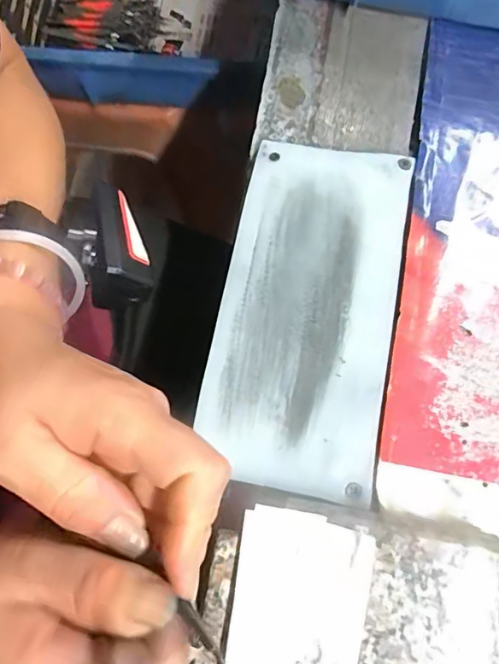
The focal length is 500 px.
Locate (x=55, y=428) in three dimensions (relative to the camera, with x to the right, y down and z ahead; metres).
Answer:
(-0.068, 0.034, 0.178)

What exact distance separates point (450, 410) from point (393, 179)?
13.7cm

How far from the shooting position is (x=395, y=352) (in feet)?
0.89

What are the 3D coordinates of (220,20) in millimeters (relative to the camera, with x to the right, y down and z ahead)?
(-33, -358, 578)

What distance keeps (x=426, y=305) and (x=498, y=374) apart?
0.05 m

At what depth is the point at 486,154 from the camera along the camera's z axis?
0.31m

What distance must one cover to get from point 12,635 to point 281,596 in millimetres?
110

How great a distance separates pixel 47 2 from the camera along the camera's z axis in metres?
0.56

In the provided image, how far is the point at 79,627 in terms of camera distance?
160 mm

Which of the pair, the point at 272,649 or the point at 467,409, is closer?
the point at 272,649

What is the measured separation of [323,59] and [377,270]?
0.15 metres

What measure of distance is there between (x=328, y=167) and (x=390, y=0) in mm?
129

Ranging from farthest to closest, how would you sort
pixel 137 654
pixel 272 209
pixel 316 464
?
1. pixel 272 209
2. pixel 316 464
3. pixel 137 654

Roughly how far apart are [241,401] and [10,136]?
0.21 metres

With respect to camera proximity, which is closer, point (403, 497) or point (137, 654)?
point (137, 654)

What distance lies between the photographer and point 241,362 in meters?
0.27

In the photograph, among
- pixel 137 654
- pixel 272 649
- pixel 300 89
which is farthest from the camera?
pixel 300 89

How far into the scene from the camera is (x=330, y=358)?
0.27 metres

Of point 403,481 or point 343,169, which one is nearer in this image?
point 403,481

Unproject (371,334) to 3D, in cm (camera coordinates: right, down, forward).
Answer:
(6.6, 0.2, 27.2)

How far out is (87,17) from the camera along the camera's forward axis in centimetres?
54.2

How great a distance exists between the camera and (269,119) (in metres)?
0.32

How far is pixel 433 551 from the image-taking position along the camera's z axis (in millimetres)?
227
